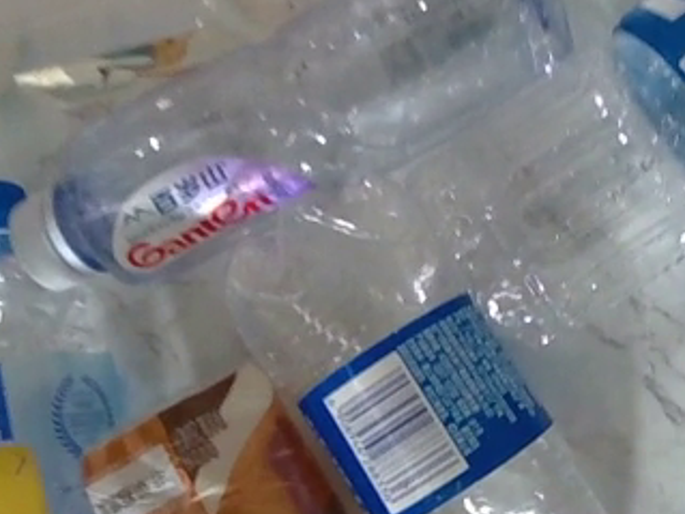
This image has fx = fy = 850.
Q: Estimate depth: point (x=460, y=353).
[A] 218 millimetres
[B] 323 millimetres
[C] 147 millimetres
[D] 479 millimetres
A: A
Q: Estimate depth: point (x=254, y=127).
[A] 245 millimetres
[B] 361 millimetres
[C] 533 millimetres
A: A
Q: I want to know how far point (x=24, y=125) is from the camera.
[A] 325 millimetres
[B] 157 millimetres
[C] 672 millimetres
[D] 76 millimetres
A: A
Q: What distance separates point (x=50, y=239) from the camera?
[A] 268 millimetres
[B] 160 millimetres
A: A
